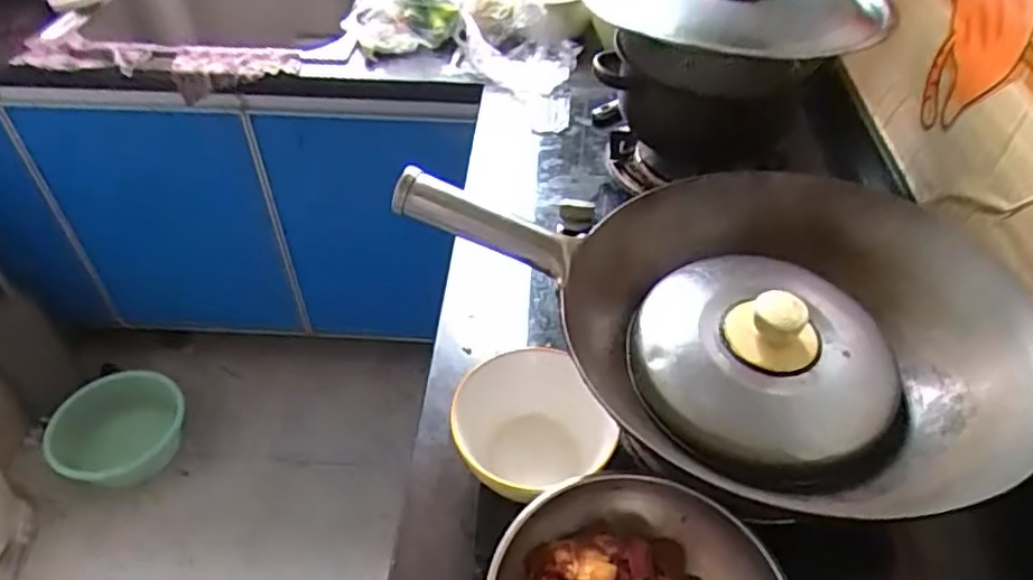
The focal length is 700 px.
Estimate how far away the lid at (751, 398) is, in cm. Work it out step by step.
Endpoints: (628, 361), (894, 361)
True size: about 21.7 cm
Size in pixels = 894 - 628 = 266 px
Depth = focal length * true size / size in pixels = 700 * 21.7 / 266 = 57.1 cm
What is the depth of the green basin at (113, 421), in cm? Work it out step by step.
Endpoints: (43, 433), (181, 433)
True size: about 29.6 cm
Size in pixels = 181 - 43 = 138 px
Depth = focal length * true size / size in pixels = 700 * 29.6 / 138 = 150.1 cm
